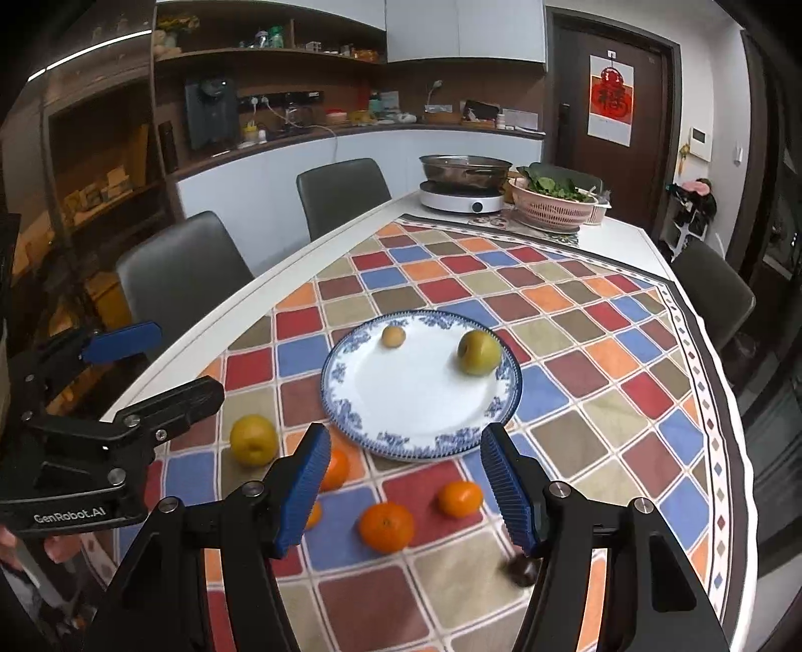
Which of the two, the blue-patterned plate at (x=405, y=401) or the yellowish fruit at (x=254, y=438), is longer in real life? Answer: The blue-patterned plate.
Compared with the blue-patterned plate at (x=405, y=401), is the yellowish fruit at (x=254, y=438) further right or left in the photo? Answer: Left.
